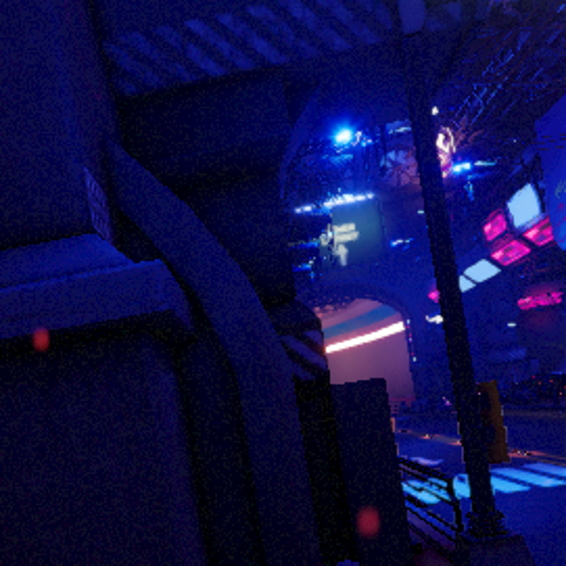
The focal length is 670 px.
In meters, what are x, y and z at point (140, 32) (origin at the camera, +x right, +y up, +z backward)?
(-1.97, 3.23, -9.56)

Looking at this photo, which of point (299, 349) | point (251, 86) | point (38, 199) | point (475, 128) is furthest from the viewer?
point (475, 128)

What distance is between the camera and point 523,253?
4099 cm

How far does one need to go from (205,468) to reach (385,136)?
18882mm

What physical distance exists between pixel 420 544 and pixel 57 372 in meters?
6.73

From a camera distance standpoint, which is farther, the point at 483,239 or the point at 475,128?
the point at 475,128

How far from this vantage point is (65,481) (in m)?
5.52

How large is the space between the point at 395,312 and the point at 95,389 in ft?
203

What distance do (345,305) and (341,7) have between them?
58.5m

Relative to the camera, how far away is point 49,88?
6617mm

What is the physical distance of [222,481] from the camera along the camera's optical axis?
7.60 m

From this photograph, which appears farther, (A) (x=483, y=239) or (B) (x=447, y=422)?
(A) (x=483, y=239)

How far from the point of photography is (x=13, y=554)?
17.6ft

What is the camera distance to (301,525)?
738 cm

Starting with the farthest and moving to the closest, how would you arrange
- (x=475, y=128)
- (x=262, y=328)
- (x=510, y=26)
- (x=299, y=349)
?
(x=475, y=128) → (x=510, y=26) → (x=299, y=349) → (x=262, y=328)

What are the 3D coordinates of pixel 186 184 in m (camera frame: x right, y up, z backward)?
(-1.48, 1.37, -10.24)

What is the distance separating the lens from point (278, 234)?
10.2 meters

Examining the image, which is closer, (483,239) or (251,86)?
(251,86)

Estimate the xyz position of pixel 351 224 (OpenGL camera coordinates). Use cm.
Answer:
(530, 430, -5942)

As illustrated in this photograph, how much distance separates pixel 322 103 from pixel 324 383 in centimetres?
476

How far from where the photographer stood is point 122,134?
32.5ft

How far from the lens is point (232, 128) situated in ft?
33.0

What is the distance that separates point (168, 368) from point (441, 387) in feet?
157
